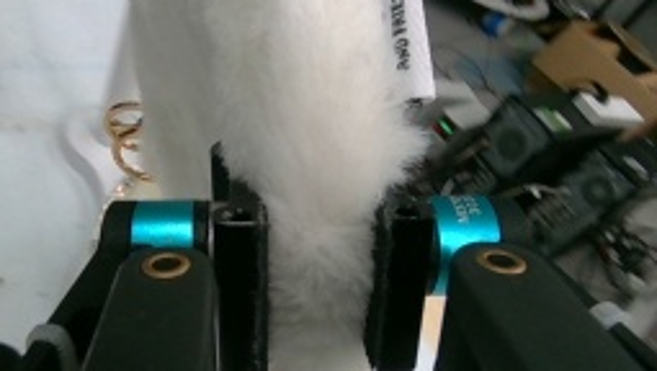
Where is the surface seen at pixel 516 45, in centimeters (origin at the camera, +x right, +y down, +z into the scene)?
(83.5, -63.1, 268.1)

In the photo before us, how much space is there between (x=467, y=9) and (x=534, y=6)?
1.015 ft

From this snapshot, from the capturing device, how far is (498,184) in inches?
59.86

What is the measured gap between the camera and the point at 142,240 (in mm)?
88

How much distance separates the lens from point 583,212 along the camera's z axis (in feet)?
5.07

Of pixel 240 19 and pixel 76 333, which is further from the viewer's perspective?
pixel 240 19

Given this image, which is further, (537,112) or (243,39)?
(537,112)

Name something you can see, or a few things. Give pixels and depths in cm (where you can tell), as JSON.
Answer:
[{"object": "plush", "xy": [279, 83], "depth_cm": 10.0}, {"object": "label", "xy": [408, 24]}, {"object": "gold ring", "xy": [127, 142]}]

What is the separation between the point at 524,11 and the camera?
2.64 meters

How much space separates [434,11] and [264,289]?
257.9 centimetres

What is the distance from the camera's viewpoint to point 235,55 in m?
0.10

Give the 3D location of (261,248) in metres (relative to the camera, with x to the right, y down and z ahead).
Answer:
(-0.011, 0.010, 0.091)

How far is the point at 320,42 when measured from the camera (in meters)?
0.10

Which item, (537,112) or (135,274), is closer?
(135,274)

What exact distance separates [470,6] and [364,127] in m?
2.75

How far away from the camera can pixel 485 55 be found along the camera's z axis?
2.45 meters

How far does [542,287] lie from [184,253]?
0.154ft

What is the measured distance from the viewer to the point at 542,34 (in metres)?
2.89
